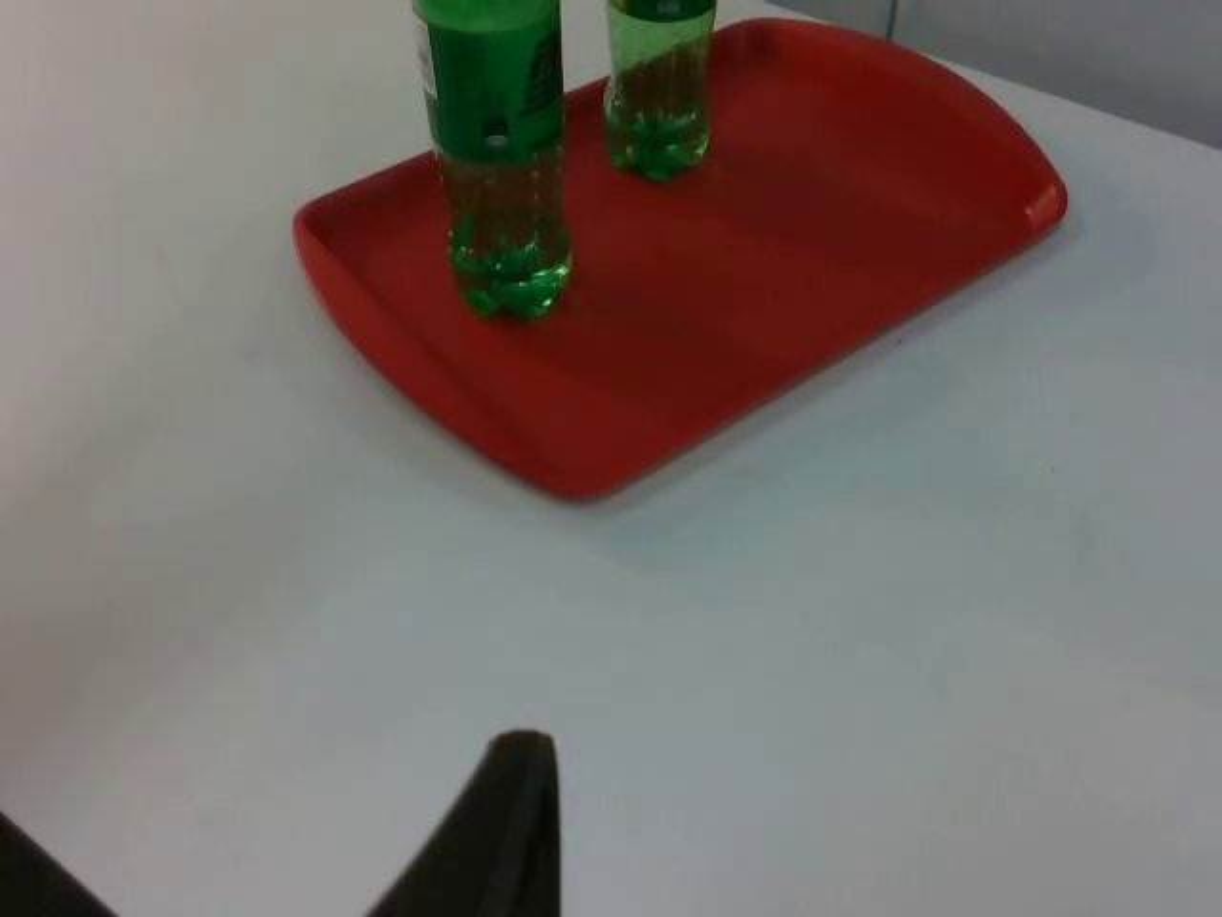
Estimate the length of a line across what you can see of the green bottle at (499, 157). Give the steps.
Actual size ~ 5.7 cm
Edges: (437, 160), (563, 154)
Size in the image = sqrt((563 - 437)**2 + (160 - 154)**2) = 126 px
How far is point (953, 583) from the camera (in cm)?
47.9
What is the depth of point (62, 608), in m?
0.48
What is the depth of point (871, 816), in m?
0.41
